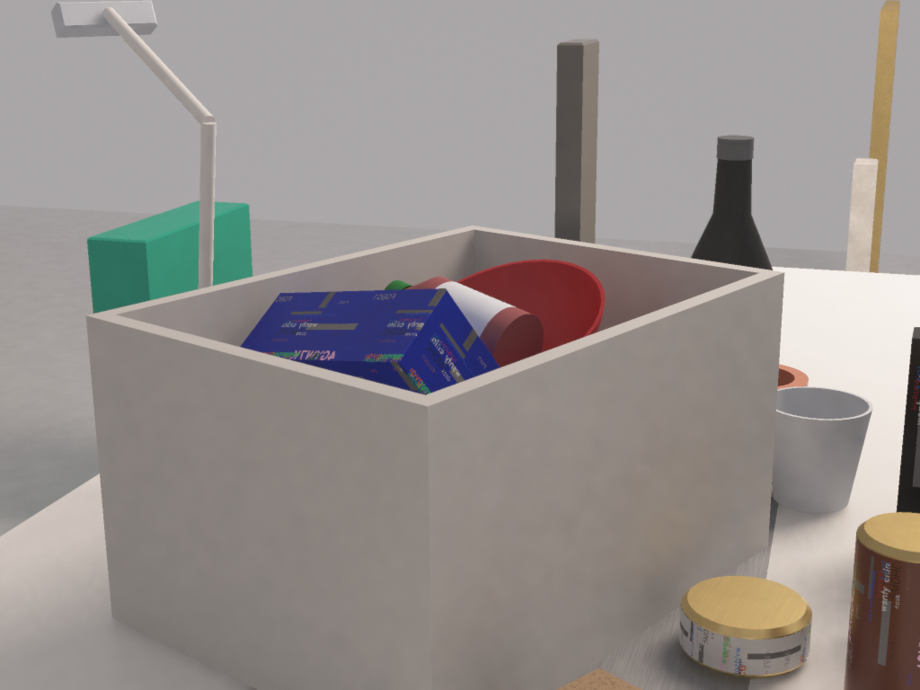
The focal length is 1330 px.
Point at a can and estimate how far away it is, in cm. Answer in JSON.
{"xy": [745, 626], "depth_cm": 84.7}
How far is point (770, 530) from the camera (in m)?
1.075
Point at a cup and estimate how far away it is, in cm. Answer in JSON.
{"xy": [818, 446], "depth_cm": 108.3}
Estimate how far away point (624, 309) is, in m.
1.070
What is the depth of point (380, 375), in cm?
84.6
